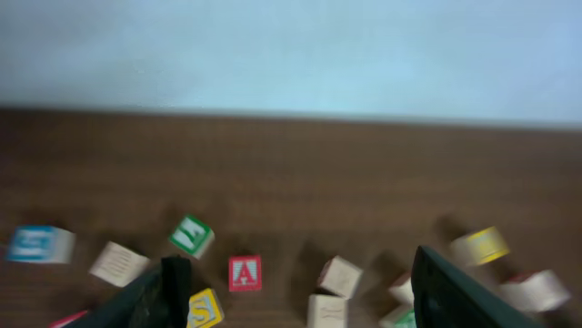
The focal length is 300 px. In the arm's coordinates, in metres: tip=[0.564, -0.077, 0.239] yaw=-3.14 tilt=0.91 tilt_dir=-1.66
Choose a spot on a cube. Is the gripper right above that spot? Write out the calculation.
Cube: pixel (41, 245)
Where the gripper would land: (261, 295)
Gap right in the picture: about -0.209 m
Gap up in the picture: about 0.037 m
Picture right, in the arm's axes = (cos(yaw), sin(yaw)) = (cos(-3.14), sin(-3.14)) = (-1.000, -0.002)
Picture up, in the arm's axes = (-sin(yaw), cos(yaw)) = (0.002, -1.000)
Move = gap right * picture right + gap up * picture up = -0.209 * (-1.000, -0.002) + 0.037 * (0.002, -1.000) = (0.209, -0.037) m
Target = tip + move = (0.564, -0.077) + (0.209, -0.037) = (0.773, -0.114) m
Length of the move = sqrt(0.209^2 + (-0.037)^2) = 0.212 m
Lined up (within 0.02 m)? 0.212 >= 0.02, so no
